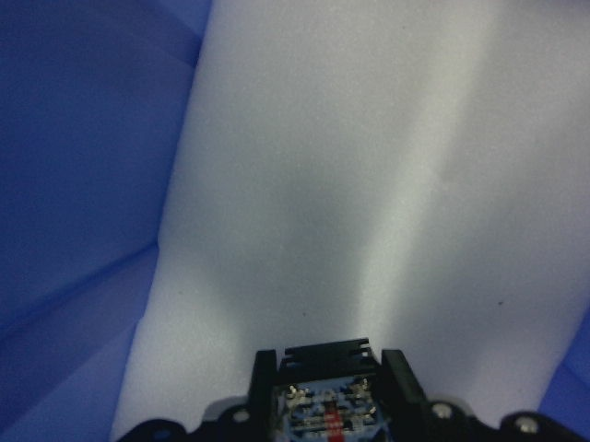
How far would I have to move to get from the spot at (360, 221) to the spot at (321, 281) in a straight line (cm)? From the spot at (360, 221) to the spot at (321, 281) it is 3.0 centimetres.
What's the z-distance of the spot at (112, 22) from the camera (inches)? Seen from the camera, the spot at (112, 22) lies at a depth of 4.2 inches.
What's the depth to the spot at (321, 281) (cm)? The spot at (321, 281) has a depth from the camera of 18.0 centimetres.
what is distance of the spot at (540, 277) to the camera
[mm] The spot at (540, 277) is at a depth of 172 millimetres.
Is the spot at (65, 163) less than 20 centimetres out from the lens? Yes
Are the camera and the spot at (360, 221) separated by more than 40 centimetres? No
